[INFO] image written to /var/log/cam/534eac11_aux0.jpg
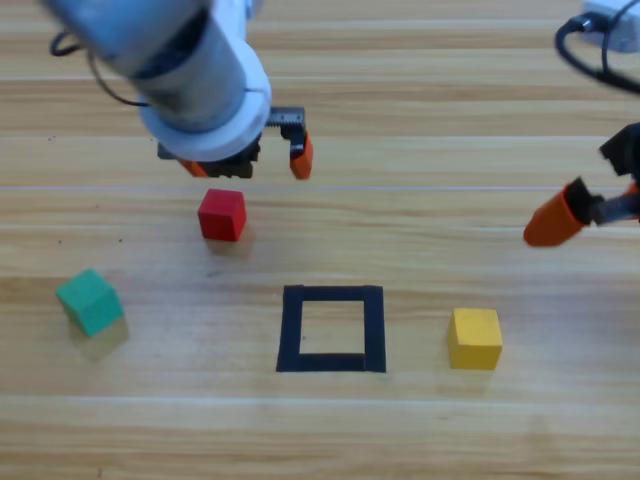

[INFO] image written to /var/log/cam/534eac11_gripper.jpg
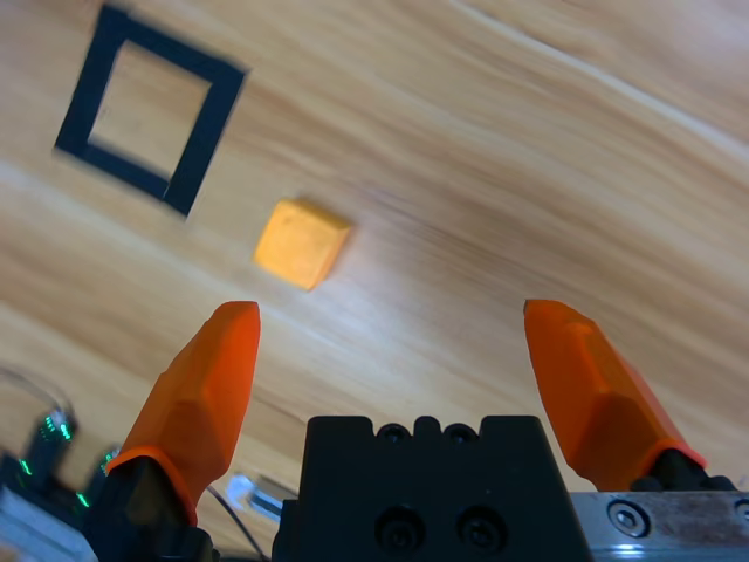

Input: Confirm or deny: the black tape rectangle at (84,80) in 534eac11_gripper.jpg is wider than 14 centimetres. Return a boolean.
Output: false
